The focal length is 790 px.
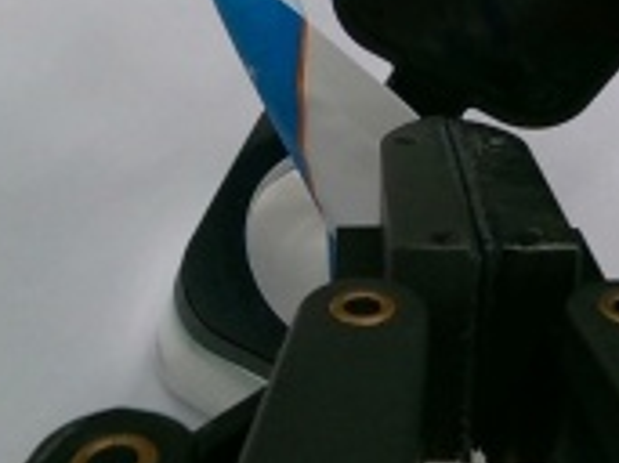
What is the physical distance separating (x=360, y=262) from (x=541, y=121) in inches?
4.62

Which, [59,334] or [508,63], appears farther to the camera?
[59,334]

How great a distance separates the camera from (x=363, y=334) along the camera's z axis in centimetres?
7.3

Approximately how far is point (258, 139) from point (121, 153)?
95 mm

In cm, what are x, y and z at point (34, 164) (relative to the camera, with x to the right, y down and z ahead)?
(-9.0, -2.3, 26.7)

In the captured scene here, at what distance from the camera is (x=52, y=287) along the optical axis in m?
0.25

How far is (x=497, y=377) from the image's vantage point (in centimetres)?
8.9

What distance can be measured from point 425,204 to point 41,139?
0.20 m

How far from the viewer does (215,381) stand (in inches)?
9.06

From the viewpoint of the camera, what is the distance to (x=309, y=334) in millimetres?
74

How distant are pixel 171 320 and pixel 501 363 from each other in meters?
0.16

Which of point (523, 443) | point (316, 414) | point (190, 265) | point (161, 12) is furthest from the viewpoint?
point (161, 12)

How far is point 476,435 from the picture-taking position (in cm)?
9.0

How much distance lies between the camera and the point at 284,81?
0.470ft

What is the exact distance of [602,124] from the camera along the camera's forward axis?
0.34 metres

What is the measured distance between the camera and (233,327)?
0.18 meters

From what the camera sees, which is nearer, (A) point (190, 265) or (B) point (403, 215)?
(B) point (403, 215)

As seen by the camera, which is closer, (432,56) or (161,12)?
(432,56)

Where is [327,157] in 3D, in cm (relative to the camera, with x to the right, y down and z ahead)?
(0.4, -1.4, 14.4)

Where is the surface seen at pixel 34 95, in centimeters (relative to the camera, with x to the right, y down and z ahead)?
(-9.4, -4.7, 27.6)

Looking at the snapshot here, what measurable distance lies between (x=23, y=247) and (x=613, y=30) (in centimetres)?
18.6

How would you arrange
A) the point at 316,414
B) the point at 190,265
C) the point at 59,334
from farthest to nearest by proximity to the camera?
the point at 59,334 → the point at 190,265 → the point at 316,414

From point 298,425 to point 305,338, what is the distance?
12 mm
